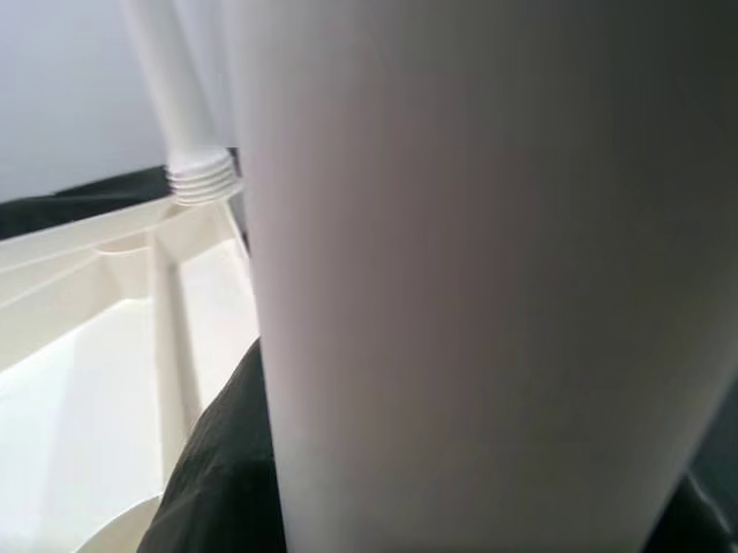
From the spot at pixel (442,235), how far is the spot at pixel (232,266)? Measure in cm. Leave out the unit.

26.5

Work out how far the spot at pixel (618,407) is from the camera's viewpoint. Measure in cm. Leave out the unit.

5.8

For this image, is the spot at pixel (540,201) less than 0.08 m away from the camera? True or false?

True

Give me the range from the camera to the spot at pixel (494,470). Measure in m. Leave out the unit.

0.061

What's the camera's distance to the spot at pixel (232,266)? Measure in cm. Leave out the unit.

29.7

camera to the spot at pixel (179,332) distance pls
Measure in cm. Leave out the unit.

24.4

